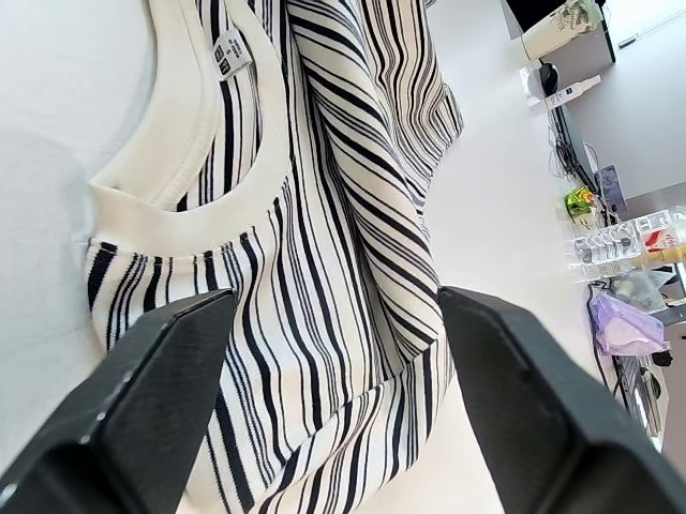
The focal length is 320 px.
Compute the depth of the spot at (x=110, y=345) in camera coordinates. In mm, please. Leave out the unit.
96

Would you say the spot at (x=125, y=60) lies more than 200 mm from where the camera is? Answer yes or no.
No.

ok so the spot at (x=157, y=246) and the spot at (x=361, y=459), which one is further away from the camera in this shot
spot at (x=361, y=459)

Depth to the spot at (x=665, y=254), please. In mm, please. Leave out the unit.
658

